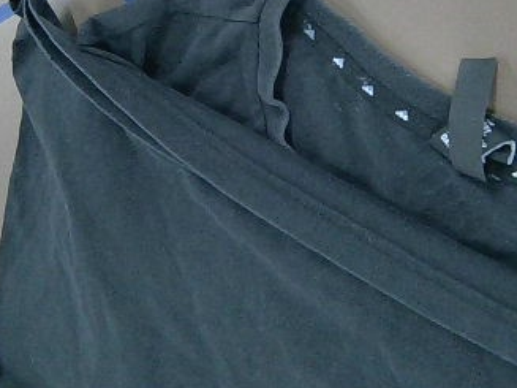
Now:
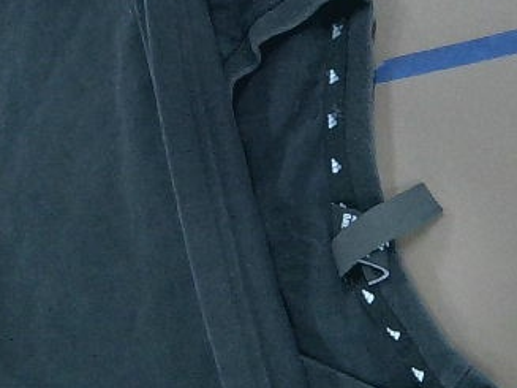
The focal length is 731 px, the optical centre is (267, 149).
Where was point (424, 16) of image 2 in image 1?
out of view
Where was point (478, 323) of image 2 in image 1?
[424, 54]
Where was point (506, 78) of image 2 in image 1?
out of view
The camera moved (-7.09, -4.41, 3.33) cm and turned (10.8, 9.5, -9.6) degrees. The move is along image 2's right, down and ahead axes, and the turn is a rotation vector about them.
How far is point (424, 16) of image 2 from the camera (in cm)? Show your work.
Match in image 1: out of view, so can't triangulate
Estimated depth ≈ 31.8 cm
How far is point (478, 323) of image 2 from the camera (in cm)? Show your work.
Match in image 1: (424, 54)
Lens distortion: small
Corrected for the turn = (424, 54) rotated by (-10.8, -9.5, 9.6) degrees = (302, 209)
Disparity in x = 302 - 478 = -176 px
Pixels from centre = 302 - 267 = 35 px
Depth = (focal length · move right - pixels from centre · move ahead) / disparity = (731 · (-7.09) - 35 · 3.33) / (-176) = (-5182.79 - 116.55) / (-176) = -5299.34 / (-176) = 30.1 cm
